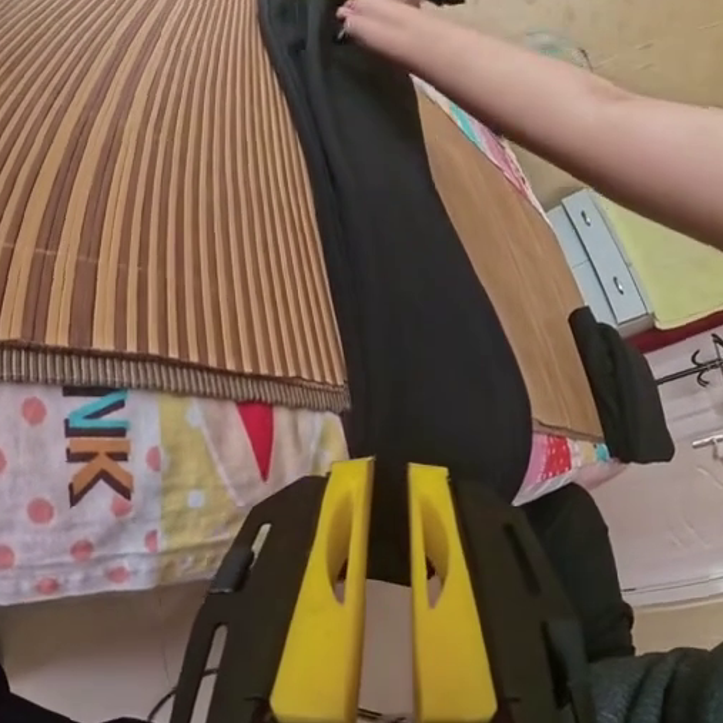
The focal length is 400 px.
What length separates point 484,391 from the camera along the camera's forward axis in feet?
1.292

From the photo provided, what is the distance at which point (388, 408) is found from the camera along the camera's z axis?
278 millimetres

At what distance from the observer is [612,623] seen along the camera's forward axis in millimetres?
422

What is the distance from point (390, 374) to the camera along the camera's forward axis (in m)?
0.293

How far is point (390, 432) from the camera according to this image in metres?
0.272

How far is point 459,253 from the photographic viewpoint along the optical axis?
485 millimetres

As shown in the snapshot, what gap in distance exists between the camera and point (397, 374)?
0.299m

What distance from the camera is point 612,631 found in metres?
0.413

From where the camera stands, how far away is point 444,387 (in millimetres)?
345
